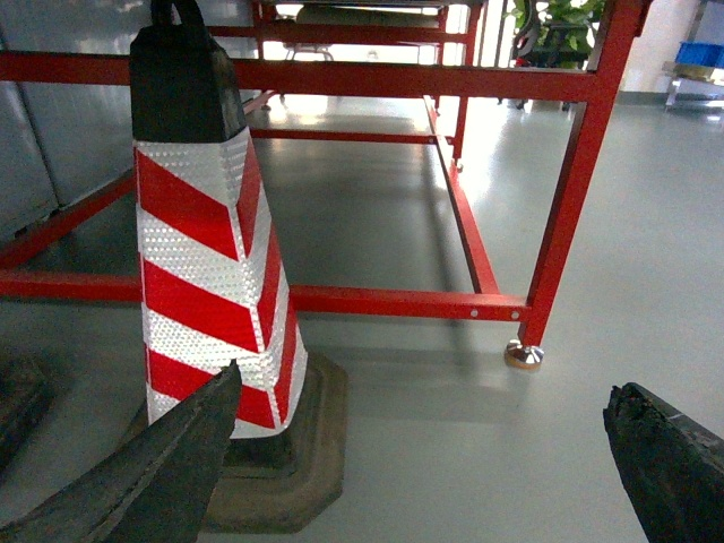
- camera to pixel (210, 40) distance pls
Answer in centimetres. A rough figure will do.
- Approximately 46 cm.
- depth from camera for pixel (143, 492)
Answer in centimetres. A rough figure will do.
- Approximately 7 cm.
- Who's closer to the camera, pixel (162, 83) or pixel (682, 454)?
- Pixel (682, 454).
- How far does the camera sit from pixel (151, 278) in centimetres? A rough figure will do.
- Approximately 54 cm.
